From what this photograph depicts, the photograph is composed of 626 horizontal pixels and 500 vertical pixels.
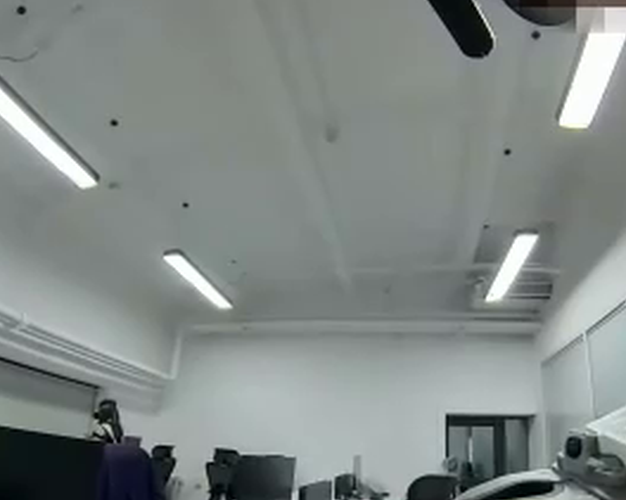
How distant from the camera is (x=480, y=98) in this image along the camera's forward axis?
259.7 centimetres

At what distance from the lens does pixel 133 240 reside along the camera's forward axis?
406.9cm

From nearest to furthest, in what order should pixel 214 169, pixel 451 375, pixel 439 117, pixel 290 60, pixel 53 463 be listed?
pixel 53 463 < pixel 290 60 < pixel 439 117 < pixel 214 169 < pixel 451 375

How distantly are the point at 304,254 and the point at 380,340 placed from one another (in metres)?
1.466

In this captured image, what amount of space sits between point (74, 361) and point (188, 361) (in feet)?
5.432

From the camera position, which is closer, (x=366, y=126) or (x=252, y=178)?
(x=366, y=126)

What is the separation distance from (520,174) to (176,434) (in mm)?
5188

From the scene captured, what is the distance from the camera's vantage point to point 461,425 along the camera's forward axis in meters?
3.873

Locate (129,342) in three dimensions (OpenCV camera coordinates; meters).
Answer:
(-2.324, 1.048, 4.197)

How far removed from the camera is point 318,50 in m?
2.438

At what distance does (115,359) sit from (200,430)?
4.909 ft

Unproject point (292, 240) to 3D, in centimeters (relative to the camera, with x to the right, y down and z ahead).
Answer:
(-22.8, -11.2, 415.4)

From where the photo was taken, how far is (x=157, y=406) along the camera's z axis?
4.612 m

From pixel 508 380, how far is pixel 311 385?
2544 millimetres

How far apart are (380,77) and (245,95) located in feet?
3.167

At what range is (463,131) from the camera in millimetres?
2852

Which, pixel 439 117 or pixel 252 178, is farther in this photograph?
pixel 252 178

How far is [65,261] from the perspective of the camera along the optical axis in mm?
3618

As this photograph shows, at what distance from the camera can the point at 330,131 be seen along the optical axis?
2.946 metres

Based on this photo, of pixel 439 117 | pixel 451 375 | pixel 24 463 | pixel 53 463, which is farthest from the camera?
pixel 451 375

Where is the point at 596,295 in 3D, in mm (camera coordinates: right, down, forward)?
(2487, 256, 2626)

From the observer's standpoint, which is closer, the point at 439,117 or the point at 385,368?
the point at 439,117

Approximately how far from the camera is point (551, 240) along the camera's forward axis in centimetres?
374.5
